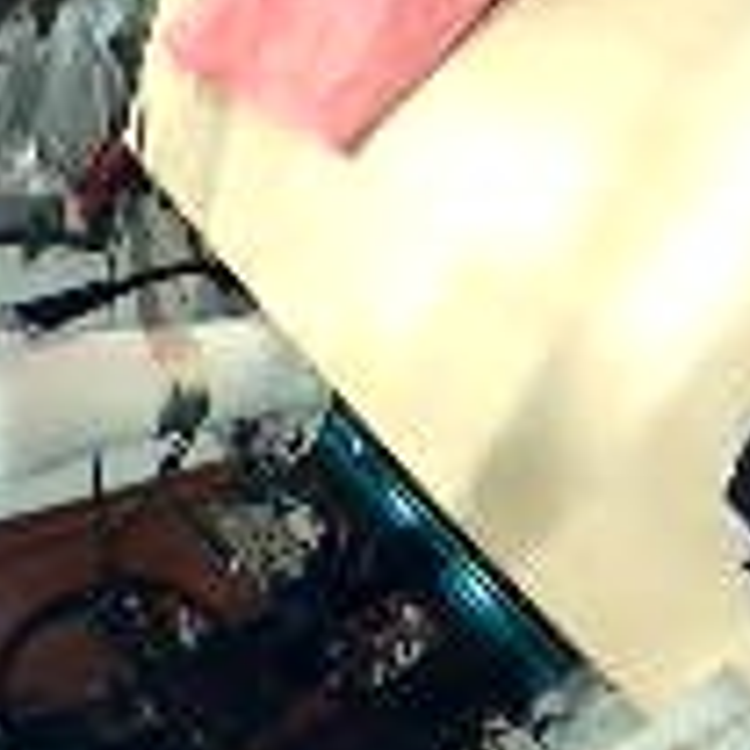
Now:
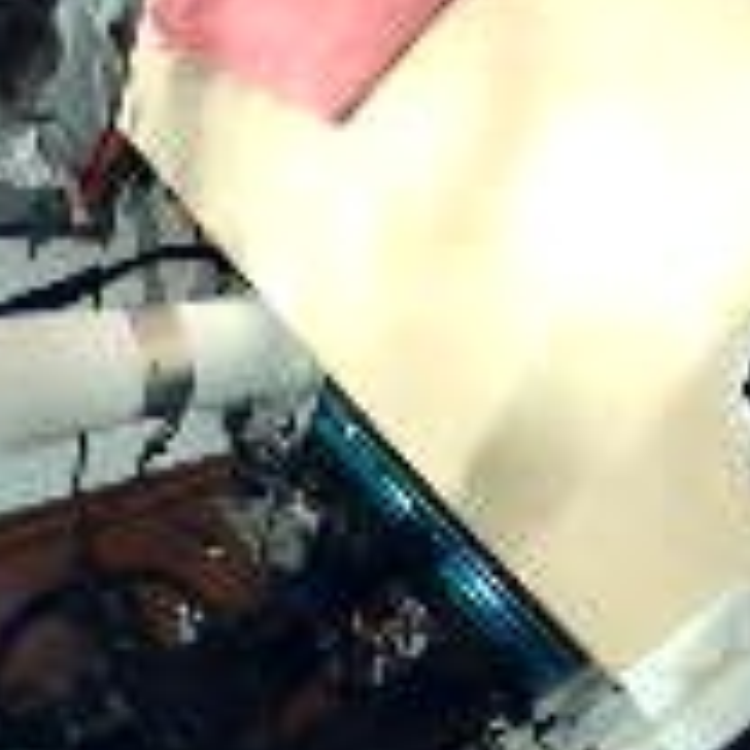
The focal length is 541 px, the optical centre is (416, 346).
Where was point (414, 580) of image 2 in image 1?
[415, 587]
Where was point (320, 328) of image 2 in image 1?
[327, 349]
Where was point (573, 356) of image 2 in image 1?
[572, 386]
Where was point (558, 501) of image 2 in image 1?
[556, 518]
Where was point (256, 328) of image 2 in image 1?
[265, 348]
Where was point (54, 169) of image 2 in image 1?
[51, 179]
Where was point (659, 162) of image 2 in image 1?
[655, 210]
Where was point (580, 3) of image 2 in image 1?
[584, 56]
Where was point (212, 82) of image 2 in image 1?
[223, 109]
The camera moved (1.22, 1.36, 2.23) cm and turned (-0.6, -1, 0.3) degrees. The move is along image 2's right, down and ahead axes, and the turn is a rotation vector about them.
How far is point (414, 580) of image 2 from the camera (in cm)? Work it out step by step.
Same point in image 1: (415, 587)
Lens distortion: too large to triangulate
Depth ≈ 46.0 cm
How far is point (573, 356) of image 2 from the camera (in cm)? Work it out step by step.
Same point in image 1: (572, 386)
Lens distortion: small
Corrected for the turn = (572, 386) rotated by (0.6, 1, -0.3) degrees = (582, 380)
Shift in y = 380 − 356 = 24 px
Pixels from centre = 380 − 346 = 34 px
Depth = (focal length × move down − pixels from centre × move ahead) / shift = (541 × 1.36 − 34 × 2.23) / 24 = (735.76 − 75.82) / 24 = 659.94 / 24 = 27.5 cm
